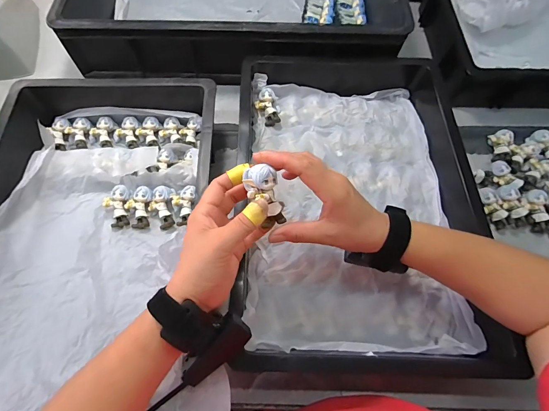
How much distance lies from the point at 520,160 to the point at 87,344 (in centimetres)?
65.5

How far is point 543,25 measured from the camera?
1.940 ft

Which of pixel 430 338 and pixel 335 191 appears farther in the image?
pixel 430 338

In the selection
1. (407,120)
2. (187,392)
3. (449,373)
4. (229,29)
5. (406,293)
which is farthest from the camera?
(407,120)

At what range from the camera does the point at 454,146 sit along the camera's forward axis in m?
0.428

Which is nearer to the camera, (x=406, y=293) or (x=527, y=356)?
(x=527, y=356)

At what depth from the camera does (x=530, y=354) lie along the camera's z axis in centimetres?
30.3

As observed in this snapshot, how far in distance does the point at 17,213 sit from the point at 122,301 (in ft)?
0.663

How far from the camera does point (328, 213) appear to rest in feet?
0.966

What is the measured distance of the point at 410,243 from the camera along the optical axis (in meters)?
0.323

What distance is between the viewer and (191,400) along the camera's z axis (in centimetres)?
28.3

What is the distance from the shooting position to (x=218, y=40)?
0.482m

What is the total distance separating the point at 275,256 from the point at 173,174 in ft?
0.645

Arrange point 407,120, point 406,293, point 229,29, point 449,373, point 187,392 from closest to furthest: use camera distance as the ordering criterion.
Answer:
point 187,392 → point 449,373 → point 406,293 → point 229,29 → point 407,120

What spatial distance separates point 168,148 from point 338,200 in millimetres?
301

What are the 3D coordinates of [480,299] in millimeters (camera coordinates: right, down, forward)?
(199, 91, 316)

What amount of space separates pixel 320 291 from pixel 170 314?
21.6 centimetres

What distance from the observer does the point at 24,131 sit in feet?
1.406

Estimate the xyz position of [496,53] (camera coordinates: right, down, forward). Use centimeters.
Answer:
(40.9, -28.4, 59.4)

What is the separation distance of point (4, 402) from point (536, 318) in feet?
1.670

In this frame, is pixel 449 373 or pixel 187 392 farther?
pixel 449 373

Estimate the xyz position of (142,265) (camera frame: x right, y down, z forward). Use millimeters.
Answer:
(-185, 83, 407)

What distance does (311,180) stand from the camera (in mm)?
285
